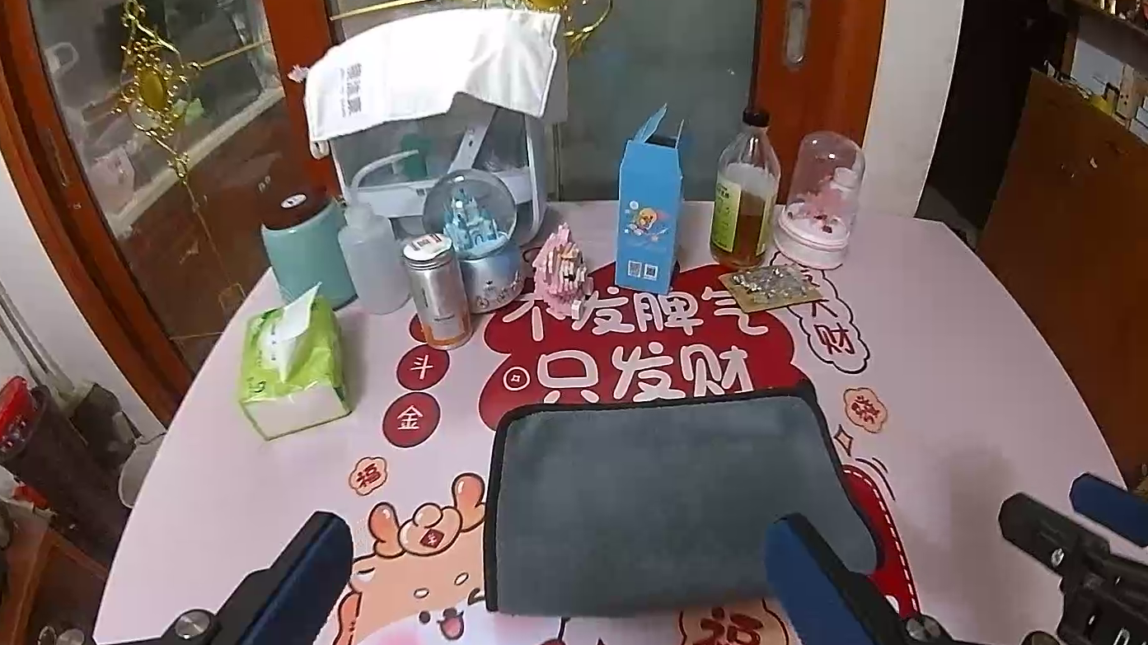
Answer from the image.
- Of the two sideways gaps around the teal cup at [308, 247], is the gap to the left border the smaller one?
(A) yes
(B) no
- (A)
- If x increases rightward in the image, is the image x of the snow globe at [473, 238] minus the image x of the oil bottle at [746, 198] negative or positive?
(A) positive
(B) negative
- (B)
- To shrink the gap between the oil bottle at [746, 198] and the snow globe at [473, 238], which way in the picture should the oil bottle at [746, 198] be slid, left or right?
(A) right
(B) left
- (B)
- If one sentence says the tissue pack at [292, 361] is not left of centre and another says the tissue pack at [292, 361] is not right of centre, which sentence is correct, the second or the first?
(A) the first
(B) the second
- (B)
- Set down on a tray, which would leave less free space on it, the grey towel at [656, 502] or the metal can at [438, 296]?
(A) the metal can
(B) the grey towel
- (B)
